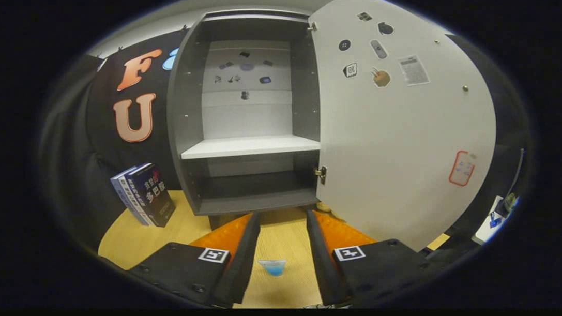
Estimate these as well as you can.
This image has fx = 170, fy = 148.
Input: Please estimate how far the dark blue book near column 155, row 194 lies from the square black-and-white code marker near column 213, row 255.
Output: approx 62.5 centimeters
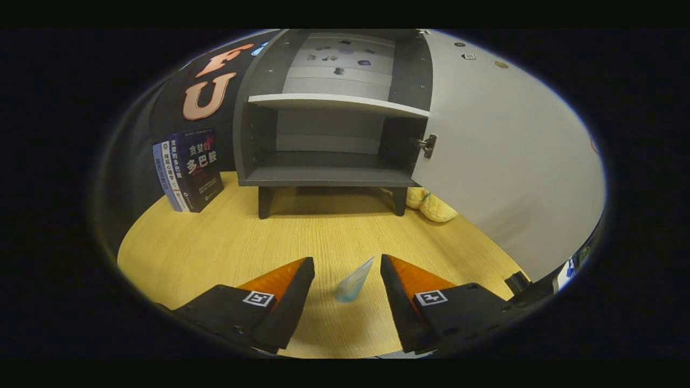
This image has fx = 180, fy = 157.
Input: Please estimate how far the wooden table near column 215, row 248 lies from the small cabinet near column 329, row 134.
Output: approx 60.4 centimeters
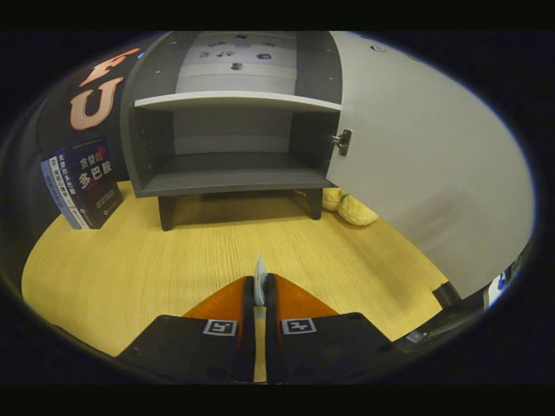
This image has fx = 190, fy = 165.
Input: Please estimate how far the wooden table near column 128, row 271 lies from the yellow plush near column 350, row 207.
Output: approx 51.7 centimeters
